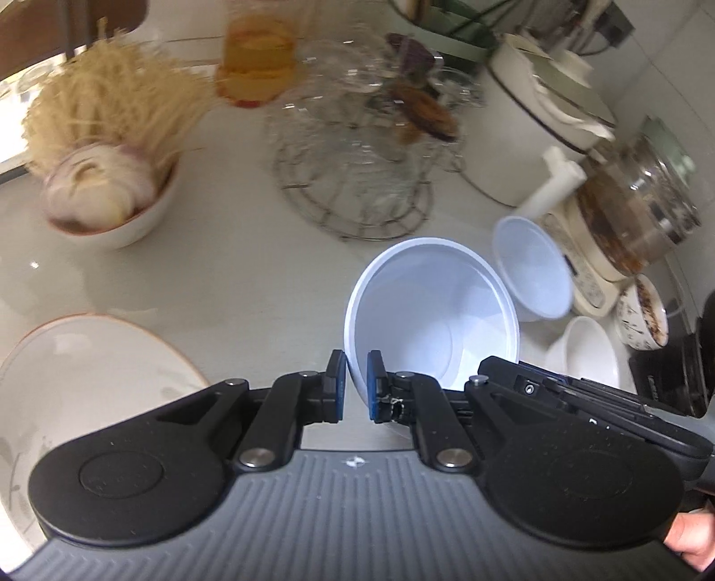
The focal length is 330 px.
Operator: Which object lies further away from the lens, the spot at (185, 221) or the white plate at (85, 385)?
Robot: The spot at (185, 221) is the farther one.
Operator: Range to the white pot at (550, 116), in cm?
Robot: Its depth is about 28.0 cm.
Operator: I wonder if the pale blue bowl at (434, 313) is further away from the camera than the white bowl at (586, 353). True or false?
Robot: false
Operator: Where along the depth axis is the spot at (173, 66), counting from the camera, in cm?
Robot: Roughly 19.7 cm.
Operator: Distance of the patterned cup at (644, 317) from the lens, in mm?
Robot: Its depth is about 334 mm.
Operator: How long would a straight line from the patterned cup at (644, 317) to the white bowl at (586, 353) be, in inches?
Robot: Approximately 5.1 in.
